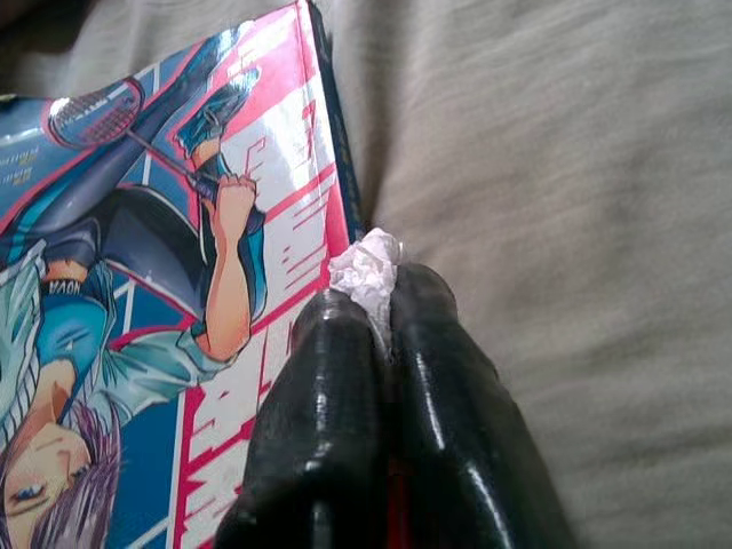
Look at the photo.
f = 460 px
### At what distance from the camera does the white tissue at (367, 262) appear (cm)? No need to be exact. Digits only.
12

### How far does pixel (175, 383) sit from the white tissue at (367, 262) (cm)? No need to be exact. Digits only.
6

### Depth estimate for pixel (175, 383), please. [cm] No need to be exact. Digits only.
12

### Camera distance of pixel (607, 293) (cm)? No need to be exact. Digits only.
10

### What distance is pixel (185, 310) from the camera at (cm)? No need to be exact. Digits only.
13

### Measure how far pixel (76, 64) and pixel (607, 293) are from each other. [cm] No need to be exact. Digits only.
28

### Depth of pixel (251, 149) from the viewer (cm)? No need to be exact. Digits only.
16

### Give the 3D distance separating pixel (87, 501) and pixel (251, 149). [cm] No need to be exact. Digits only.
11

